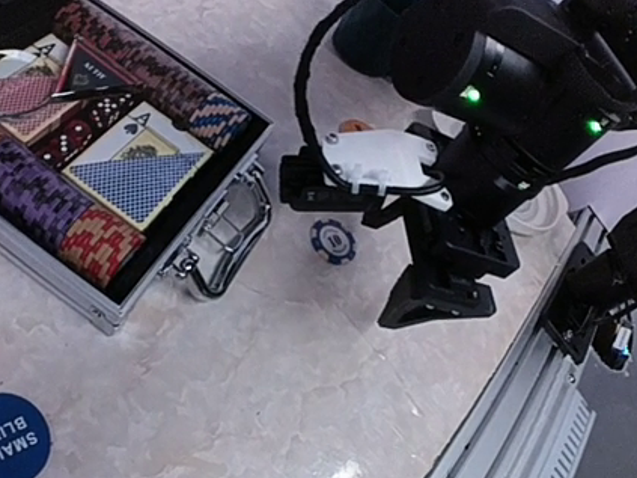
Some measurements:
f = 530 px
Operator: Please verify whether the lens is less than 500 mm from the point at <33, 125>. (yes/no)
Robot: yes
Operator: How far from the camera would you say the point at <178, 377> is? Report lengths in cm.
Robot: 29.4 cm.
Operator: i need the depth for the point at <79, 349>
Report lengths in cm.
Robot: Roughly 27.2 cm from the viewpoint.
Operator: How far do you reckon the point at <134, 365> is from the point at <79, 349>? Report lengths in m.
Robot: ~0.033 m
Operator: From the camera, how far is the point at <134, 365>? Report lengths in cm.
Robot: That's 28.4 cm.
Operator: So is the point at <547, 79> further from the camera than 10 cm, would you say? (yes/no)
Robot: yes
